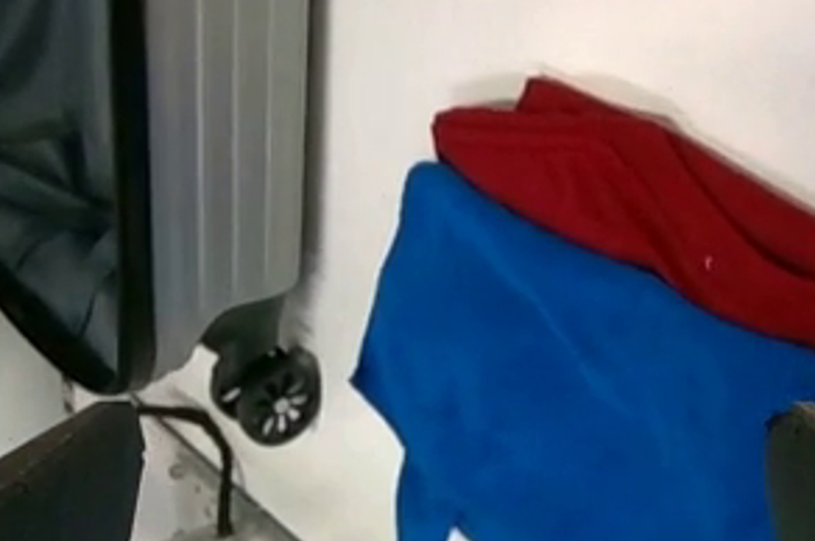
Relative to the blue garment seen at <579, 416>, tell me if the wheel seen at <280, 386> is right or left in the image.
Left
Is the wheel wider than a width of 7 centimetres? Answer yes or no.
No
